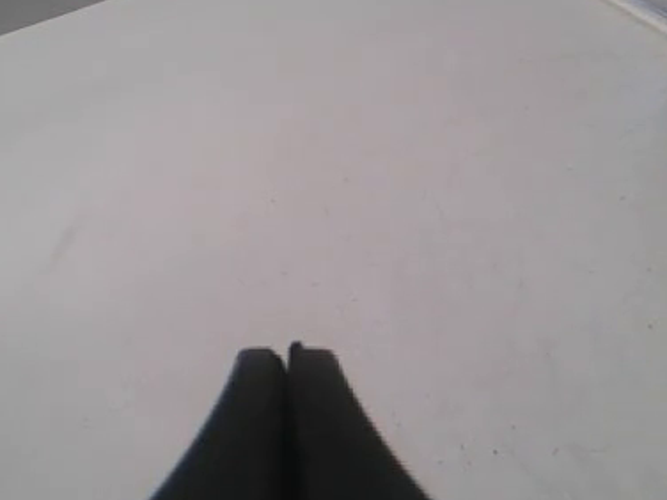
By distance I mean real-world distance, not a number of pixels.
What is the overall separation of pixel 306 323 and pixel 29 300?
5.57 inches

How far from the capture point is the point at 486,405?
1.042 feet

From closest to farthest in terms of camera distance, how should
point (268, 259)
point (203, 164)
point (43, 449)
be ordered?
point (43, 449) < point (268, 259) < point (203, 164)

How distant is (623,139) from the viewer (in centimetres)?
43.2

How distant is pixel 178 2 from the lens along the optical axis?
713mm

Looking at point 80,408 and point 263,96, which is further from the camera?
point 263,96

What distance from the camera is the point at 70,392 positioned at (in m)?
0.357

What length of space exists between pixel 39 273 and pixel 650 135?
11.99 inches

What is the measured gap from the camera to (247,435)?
0.094 meters

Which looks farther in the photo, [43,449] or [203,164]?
[203,164]

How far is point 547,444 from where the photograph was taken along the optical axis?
302mm

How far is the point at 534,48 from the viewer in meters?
0.520

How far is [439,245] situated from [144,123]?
0.237m

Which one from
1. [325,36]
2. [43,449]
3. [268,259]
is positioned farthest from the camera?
[325,36]

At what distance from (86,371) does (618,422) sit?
0.206m

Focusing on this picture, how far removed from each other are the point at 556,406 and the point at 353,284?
0.102 meters

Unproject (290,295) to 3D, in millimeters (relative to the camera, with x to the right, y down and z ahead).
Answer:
(-19, 20, 382)

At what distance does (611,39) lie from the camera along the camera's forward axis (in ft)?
1.674

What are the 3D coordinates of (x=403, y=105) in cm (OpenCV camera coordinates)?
(4.0, -8.3, 49.8)

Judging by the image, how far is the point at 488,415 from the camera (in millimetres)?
314

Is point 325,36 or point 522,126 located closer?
point 522,126

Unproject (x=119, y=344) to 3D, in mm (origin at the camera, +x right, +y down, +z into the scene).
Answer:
(-92, 41, 374)

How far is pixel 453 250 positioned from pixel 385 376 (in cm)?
7.7
